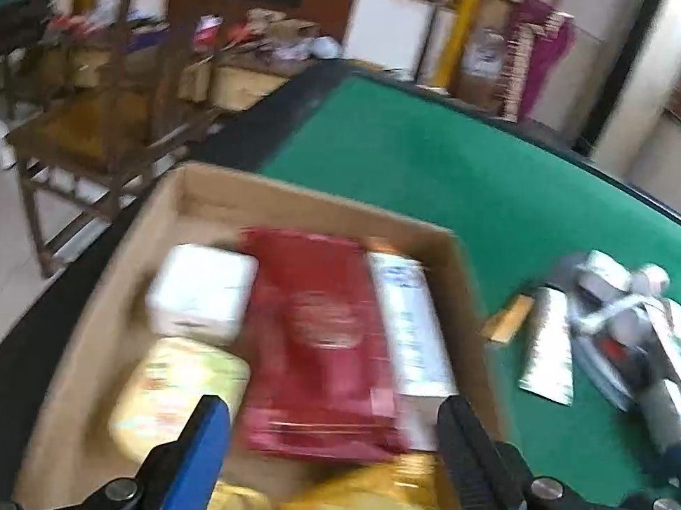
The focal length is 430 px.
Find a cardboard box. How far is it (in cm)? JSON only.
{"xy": [307, 200], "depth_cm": 28.9}
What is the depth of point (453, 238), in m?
0.300
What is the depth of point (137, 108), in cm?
92.2
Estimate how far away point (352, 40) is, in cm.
197.8
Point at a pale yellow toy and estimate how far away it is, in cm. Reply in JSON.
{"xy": [177, 391], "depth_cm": 18.3}
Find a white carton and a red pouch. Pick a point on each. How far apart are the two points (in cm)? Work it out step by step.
White carton: at (202, 288), depth ≈ 22.3 cm
Red pouch: at (322, 351), depth ≈ 21.2 cm
Gap across the image ≈ 7.1 cm
Depth gap = 22.3 − 21.2 = 1.1 cm
Total distance = √(gap across the image² + depth gap²) = √(7.1² + 1.1²) = 7.2 cm
